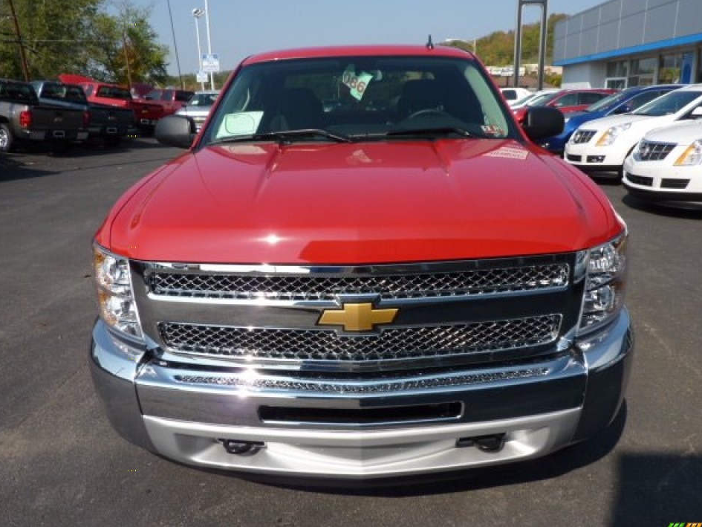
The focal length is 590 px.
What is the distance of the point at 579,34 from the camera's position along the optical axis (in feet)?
127

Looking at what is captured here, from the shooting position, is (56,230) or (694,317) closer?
(694,317)

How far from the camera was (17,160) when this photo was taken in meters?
15.4

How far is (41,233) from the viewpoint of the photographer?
7.48 metres

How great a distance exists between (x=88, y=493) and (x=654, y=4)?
107ft

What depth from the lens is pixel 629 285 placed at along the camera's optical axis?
16.4 ft

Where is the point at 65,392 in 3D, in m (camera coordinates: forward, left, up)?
(3.37, 1.61, -0.73)

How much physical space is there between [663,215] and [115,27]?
36.2 m

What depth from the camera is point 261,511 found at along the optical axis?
7.74 ft

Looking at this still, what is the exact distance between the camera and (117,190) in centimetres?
1095

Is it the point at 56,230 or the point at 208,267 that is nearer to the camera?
the point at 208,267

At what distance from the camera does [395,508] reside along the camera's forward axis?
7.69ft

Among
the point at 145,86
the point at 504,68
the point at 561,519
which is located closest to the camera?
the point at 561,519

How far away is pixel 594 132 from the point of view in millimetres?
9959

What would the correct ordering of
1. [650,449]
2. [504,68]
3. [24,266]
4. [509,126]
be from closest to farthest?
[650,449]
[509,126]
[24,266]
[504,68]

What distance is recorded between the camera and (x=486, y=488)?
2.43m

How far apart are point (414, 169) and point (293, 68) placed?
5.11ft

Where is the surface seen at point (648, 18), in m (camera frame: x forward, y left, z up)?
(28.64, -14.36, 11.84)

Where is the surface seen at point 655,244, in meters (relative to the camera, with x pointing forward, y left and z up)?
(6.39, -3.30, 0.21)

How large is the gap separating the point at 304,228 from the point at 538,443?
43.5 inches

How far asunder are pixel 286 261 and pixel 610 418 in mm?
1293

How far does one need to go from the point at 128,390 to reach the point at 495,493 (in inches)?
58.8

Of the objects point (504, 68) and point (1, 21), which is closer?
point (1, 21)
